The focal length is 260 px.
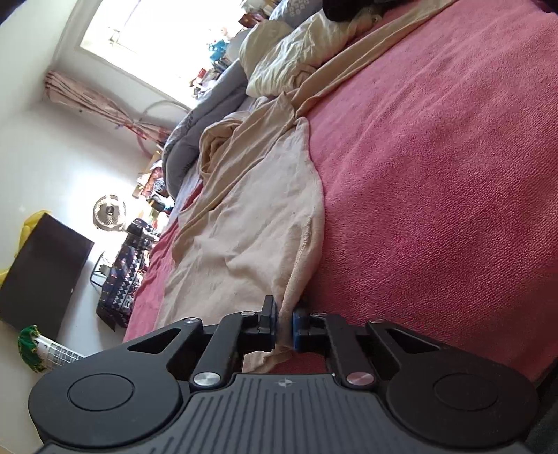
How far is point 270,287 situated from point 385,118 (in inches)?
6.44

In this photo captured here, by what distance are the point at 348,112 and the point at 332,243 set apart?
0.562 feet

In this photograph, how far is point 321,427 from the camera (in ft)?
0.135

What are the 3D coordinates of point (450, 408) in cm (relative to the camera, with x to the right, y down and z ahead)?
(3.6, 3.6, 3.9)

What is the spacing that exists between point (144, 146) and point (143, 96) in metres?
0.578

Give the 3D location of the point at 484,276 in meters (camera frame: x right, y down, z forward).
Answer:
(0.090, 0.016, 0.091)

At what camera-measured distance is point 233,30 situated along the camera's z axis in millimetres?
2249

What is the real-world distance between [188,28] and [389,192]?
341.8 cm

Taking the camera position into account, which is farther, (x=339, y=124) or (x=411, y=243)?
(x=339, y=124)

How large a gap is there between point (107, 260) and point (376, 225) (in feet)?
6.817

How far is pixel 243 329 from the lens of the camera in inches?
3.65

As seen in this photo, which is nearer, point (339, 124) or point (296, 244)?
point (296, 244)

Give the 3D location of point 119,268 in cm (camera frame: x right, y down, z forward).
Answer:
(-110.1, 18.4, 149.2)

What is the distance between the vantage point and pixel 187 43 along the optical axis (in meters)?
2.308

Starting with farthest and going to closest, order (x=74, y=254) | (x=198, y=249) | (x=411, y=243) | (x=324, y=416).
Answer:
(x=74, y=254)
(x=198, y=249)
(x=411, y=243)
(x=324, y=416)

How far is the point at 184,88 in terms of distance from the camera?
252.0 cm

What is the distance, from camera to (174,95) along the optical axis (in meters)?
2.252

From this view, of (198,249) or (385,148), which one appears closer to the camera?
(385,148)

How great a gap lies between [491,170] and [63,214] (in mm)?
2380

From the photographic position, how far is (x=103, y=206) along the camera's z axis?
1447mm

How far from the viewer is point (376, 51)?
0.280 m

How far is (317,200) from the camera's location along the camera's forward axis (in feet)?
0.646

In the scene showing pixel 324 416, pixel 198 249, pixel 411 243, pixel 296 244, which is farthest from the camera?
pixel 198 249
